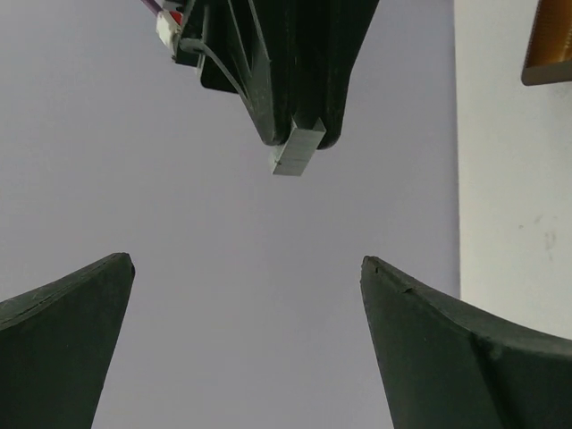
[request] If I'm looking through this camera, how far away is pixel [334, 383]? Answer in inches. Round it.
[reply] about 25 inches
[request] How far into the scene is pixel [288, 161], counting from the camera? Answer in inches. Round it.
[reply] about 6 inches
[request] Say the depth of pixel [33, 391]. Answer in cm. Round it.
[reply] about 8 centimetres
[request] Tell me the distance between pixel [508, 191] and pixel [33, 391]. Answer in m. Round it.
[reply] about 0.62 metres
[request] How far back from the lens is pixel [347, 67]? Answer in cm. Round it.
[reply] about 15 centimetres
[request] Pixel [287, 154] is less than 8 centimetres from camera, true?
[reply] no
